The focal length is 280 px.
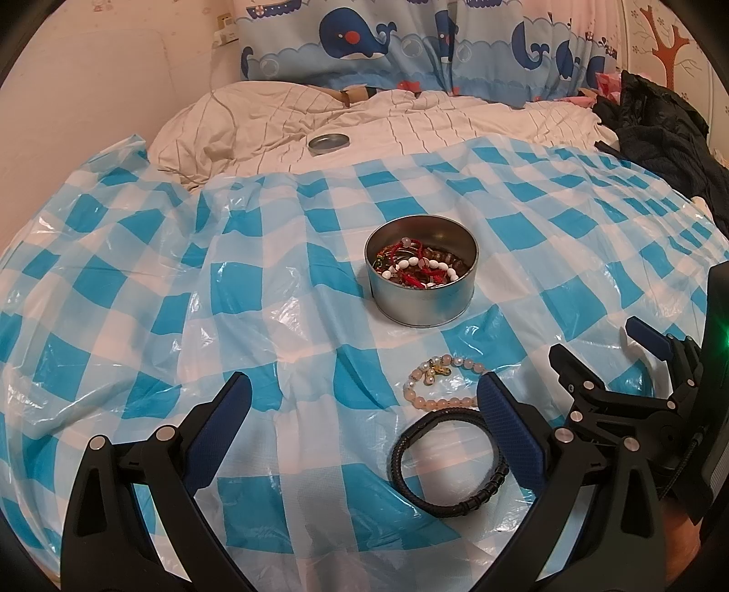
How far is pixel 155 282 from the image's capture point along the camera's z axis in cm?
27.2

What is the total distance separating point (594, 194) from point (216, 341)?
54.9 centimetres

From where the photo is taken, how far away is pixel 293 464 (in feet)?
0.459

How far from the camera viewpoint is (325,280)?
0.802 feet

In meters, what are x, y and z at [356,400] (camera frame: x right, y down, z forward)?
(-0.004, 0.073, 0.189)

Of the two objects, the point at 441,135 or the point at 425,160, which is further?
the point at 441,135

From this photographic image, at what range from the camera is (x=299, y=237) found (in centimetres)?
27.8

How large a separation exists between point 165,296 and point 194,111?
0.653m

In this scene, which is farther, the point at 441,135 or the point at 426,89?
the point at 426,89

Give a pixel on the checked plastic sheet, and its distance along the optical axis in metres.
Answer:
(228, 283), 0.250 metres

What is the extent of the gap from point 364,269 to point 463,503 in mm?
224

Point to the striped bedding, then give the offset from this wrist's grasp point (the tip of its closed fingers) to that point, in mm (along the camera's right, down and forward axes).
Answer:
[410, 123], offset (130, -498, 510)

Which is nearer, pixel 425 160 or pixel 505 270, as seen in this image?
pixel 505 270

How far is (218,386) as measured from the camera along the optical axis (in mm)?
211

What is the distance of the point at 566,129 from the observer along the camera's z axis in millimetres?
582

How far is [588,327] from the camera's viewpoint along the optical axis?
19.1 cm

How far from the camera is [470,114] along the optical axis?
630 mm

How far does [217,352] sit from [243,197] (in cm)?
21.6

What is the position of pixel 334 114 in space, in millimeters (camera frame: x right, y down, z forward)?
(-84, -552, 722)
